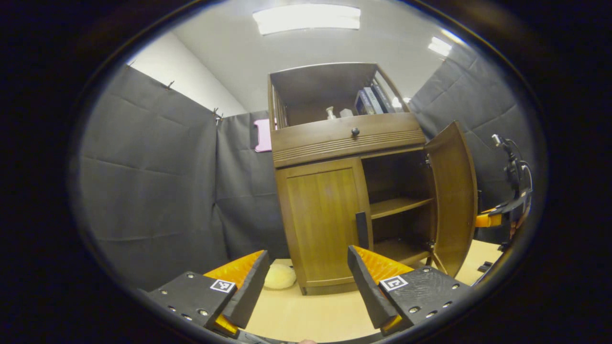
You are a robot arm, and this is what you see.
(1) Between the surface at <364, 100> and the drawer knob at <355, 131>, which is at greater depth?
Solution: I'd go with the surface at <364, 100>.
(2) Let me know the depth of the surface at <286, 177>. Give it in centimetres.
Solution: That's 31.9 centimetres.
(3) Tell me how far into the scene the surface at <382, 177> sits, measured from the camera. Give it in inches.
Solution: Estimated at 19.8 inches.
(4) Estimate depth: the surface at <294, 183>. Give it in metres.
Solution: Roughly 0.316 metres.
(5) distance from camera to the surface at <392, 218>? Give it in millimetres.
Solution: About 514 millimetres from the camera.
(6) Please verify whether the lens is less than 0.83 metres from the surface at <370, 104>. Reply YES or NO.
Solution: YES
